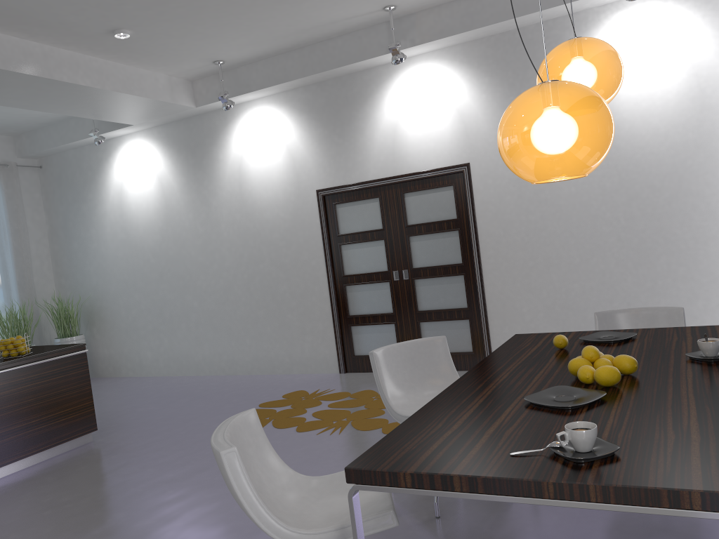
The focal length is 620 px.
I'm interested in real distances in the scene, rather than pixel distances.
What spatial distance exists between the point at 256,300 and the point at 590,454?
6093 mm

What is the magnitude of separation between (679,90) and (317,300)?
407 centimetres

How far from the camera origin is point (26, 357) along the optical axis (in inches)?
192

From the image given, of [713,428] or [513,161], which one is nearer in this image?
[713,428]

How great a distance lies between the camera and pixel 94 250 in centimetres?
859

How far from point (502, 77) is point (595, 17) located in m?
0.92

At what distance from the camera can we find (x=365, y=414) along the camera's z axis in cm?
515

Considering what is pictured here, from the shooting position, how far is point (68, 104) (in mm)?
6379

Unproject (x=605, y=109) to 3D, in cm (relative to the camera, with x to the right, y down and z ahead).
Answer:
(74, -48, 186)

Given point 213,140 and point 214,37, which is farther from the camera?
point 213,140

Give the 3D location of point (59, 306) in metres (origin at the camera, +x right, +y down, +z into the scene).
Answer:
(-4.02, 0.49, 8.33)

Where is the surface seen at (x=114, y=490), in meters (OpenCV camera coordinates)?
(-1.60, 1.45, 4.08)

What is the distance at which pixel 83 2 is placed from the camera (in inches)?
187

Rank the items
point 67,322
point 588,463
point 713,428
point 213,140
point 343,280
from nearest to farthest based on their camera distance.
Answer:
point 588,463 < point 713,428 < point 343,280 < point 213,140 < point 67,322

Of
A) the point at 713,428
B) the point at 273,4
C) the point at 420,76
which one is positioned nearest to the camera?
the point at 713,428

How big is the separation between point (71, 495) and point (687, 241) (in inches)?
201

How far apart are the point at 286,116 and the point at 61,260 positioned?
428cm

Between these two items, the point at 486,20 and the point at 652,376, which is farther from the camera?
the point at 486,20

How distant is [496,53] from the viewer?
5.85 metres

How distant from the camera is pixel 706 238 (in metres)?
5.20

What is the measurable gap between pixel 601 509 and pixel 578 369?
985 millimetres

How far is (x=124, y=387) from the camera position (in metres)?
7.75

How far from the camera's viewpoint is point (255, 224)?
730 centimetres
